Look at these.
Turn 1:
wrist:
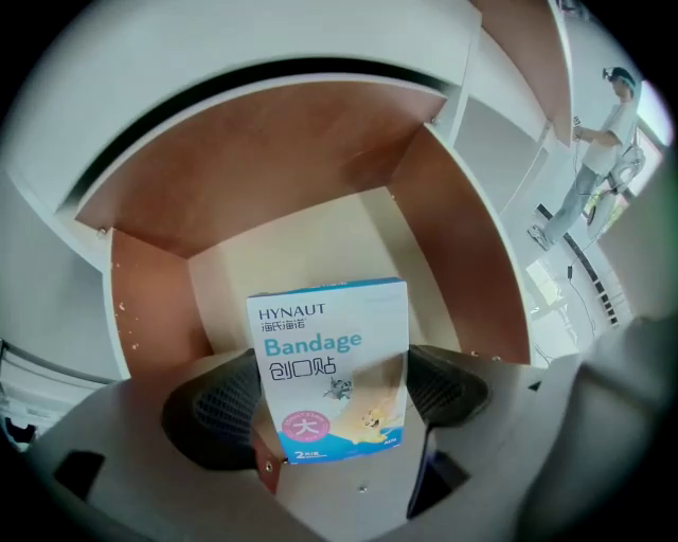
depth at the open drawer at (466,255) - 12.4 centimetres
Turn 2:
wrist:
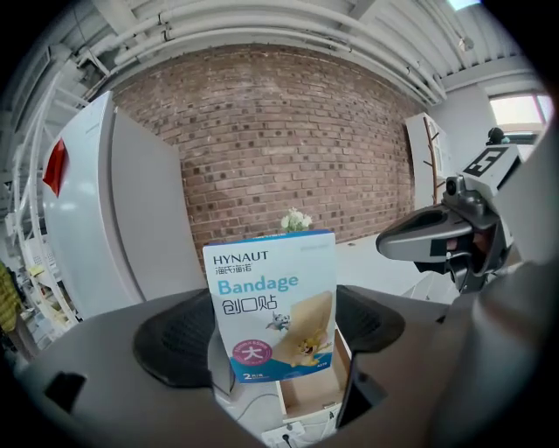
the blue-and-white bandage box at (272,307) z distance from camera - 7.4 centimetres
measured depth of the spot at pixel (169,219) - 50.4 centimetres
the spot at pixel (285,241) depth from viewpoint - 7.5 centimetres
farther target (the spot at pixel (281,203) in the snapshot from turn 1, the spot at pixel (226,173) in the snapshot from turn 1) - the spot at pixel (281,203) in the snapshot from turn 1
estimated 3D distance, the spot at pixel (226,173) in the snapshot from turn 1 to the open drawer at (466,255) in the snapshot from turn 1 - 20.7 centimetres
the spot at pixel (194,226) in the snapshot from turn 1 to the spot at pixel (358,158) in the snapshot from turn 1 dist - 16.2 centimetres
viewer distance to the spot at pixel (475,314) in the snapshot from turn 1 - 13.3 centimetres
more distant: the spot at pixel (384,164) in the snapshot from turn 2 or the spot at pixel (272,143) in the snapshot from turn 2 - the spot at pixel (384,164) in the snapshot from turn 2
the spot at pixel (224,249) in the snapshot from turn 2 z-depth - 7.0 centimetres
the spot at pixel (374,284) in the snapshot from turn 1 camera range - 7.5 centimetres
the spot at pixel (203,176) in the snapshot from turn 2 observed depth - 72.9 centimetres
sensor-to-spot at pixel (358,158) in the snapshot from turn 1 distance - 12.9 centimetres
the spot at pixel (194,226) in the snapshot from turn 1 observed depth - 11.4 centimetres
